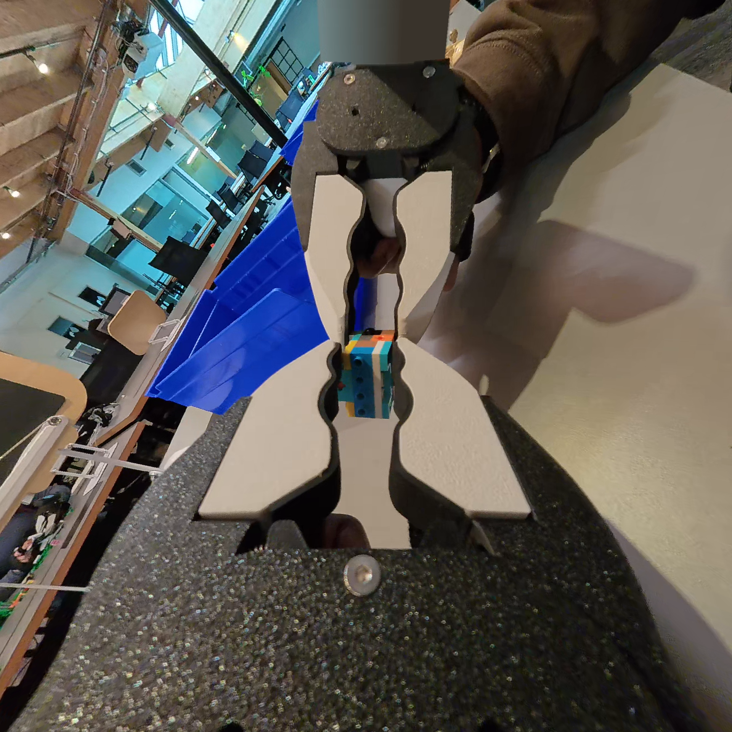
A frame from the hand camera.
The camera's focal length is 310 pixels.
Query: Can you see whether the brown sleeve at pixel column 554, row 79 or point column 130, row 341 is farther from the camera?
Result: Point column 130, row 341
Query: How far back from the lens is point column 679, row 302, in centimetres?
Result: 15.0 centimetres
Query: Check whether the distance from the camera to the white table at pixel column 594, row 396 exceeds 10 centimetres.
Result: Yes
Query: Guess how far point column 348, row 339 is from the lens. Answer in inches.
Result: 6.0 inches
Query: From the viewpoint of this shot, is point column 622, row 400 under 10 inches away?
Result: Yes
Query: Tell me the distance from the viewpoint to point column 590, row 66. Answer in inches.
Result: 8.7 inches
